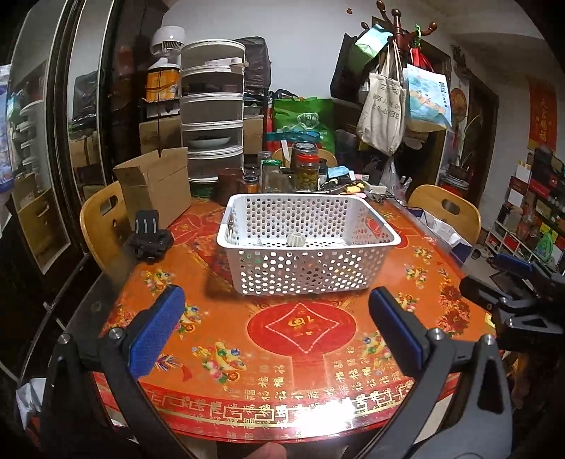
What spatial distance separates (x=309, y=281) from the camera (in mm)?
356

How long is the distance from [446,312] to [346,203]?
35.2 cm

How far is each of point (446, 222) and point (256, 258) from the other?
89.3 cm

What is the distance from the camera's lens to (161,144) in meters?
1.04

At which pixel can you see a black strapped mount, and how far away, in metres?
(150, 236), 0.441 metres

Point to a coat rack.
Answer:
(397, 22)

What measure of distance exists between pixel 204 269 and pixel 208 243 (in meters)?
0.10

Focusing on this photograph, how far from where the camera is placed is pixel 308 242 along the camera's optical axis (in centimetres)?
53.0

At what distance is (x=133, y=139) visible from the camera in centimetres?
98.9

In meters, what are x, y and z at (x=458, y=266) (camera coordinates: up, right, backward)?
(-0.120, 0.518, -0.452)

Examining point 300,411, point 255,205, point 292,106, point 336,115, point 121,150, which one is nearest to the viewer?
point 300,411

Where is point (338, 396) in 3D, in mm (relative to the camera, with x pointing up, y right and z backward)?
(-235, 84, -219)

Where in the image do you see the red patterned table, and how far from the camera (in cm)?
[303, 328], 32.8 cm

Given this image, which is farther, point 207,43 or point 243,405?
point 207,43

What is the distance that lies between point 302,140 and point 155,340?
1.30 meters

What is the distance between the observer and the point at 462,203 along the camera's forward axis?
0.68 meters

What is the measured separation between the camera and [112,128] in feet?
2.48

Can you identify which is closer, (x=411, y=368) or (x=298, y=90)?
(x=411, y=368)

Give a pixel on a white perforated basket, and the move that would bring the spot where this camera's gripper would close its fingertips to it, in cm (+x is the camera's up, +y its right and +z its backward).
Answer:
(357, 231), offset (1.7, 19.2, -36.4)

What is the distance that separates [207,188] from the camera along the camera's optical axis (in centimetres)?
76.1

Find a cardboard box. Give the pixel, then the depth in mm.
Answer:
(155, 184), 488 mm

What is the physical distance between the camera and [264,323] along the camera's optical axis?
0.34 m
